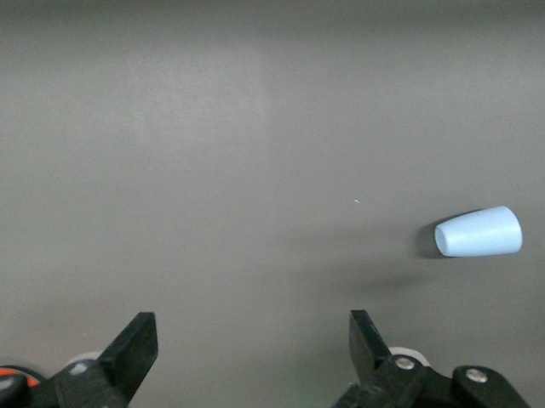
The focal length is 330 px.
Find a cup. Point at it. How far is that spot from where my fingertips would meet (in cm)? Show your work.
Where the fingertips would meet: at (254, 332), depth ~ 16.4 cm
Cup: at (490, 231), depth ~ 52.1 cm
Forward = object depth - fingertip depth = 52.1 - 16.4 = 35.7 cm
Right of the fingertips ~ 35.4 cm
Down from the fingertips ~ -2.4 cm
Distance = sqrt(forward**2 + right**2 + down**2) = sqrt(35.7**2 + 35.4**2 + (-2.4)**2) = 50.3 cm
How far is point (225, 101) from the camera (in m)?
0.542
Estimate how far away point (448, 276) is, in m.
0.593
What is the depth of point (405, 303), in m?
0.600
